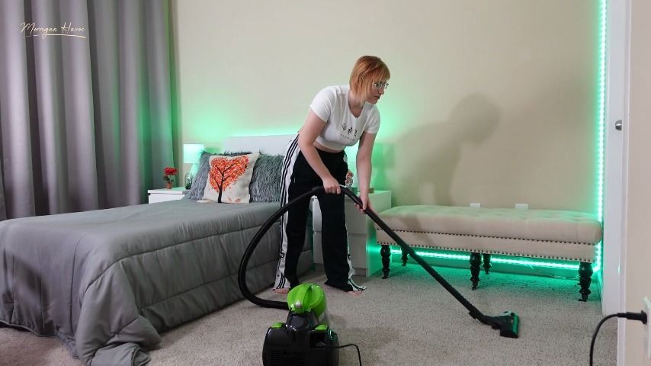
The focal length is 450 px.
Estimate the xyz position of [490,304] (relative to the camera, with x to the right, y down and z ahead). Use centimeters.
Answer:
(85, 63, 231)

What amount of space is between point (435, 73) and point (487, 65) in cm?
35

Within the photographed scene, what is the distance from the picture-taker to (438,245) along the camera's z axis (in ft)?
8.64

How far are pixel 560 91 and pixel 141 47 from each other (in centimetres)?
349

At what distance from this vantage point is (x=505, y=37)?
2.96 m

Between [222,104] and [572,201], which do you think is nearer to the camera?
[572,201]

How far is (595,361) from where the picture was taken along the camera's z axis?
163 centimetres

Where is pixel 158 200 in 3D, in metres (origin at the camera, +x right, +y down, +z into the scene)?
(-1.39, 0.14, 3.72)

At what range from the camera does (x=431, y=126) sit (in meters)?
3.21

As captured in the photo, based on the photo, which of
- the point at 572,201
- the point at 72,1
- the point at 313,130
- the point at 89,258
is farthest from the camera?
the point at 72,1

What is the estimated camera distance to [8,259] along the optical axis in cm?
201

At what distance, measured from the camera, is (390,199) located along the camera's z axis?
3309mm

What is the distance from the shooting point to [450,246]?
2.60 meters

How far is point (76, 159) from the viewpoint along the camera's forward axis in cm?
357

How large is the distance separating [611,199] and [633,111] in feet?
3.80

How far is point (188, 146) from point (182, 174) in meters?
0.56

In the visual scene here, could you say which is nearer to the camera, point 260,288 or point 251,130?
point 260,288

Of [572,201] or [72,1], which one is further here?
[72,1]

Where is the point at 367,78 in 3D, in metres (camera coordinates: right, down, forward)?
(0.21, -0.53, 2.25)

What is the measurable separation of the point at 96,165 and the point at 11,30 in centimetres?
114

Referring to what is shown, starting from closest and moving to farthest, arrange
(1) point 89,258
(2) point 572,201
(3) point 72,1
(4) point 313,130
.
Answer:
(1) point 89,258, (4) point 313,130, (2) point 572,201, (3) point 72,1

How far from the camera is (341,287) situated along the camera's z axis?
2.58m

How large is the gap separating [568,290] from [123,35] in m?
3.99
